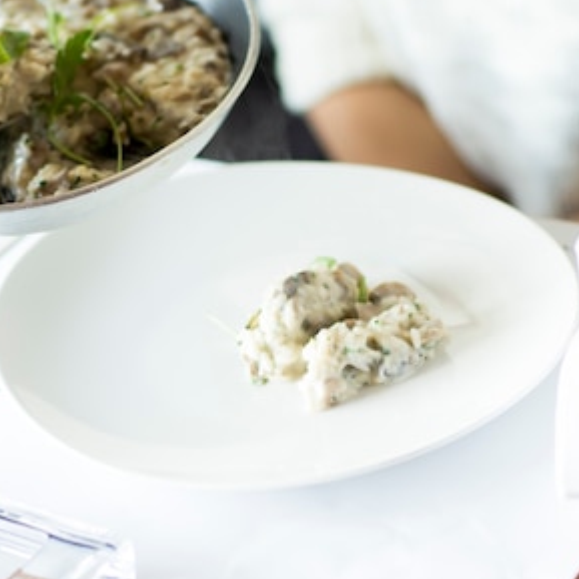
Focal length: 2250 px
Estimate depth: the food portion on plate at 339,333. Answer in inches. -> around 41.0 inches
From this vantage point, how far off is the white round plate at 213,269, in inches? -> around 45.3 inches
